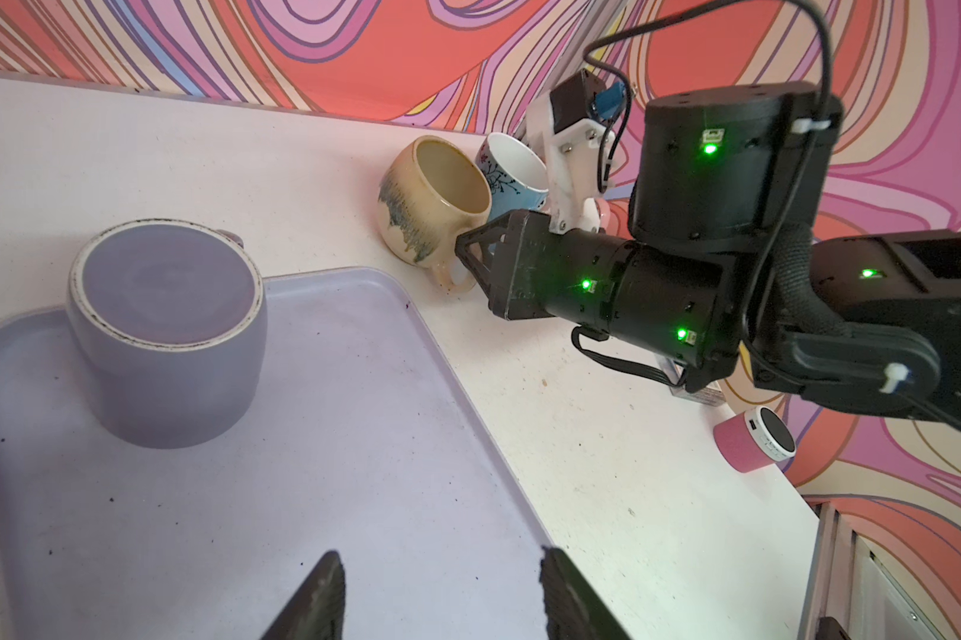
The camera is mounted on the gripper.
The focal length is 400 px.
### Could a small rightward step, from the camera's view, help line the gripper up with the mug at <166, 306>?
no

### To push the lilac tray at <158, 550> off the nearer of the photo's left and right edges, which side of it do I poke, right or left?
right

